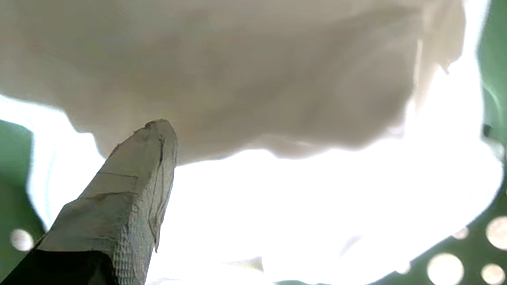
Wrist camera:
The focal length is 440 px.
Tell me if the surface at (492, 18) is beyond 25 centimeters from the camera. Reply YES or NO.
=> NO
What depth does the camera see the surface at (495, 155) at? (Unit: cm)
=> It's 22.5 centimeters away.
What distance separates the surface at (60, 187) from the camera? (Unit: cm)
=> The camera is 17.3 centimeters from the surface at (60, 187).
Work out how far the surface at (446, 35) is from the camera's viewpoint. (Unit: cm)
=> Around 16.0 centimeters.
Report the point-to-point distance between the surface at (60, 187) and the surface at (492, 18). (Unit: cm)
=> About 19.3 centimeters.
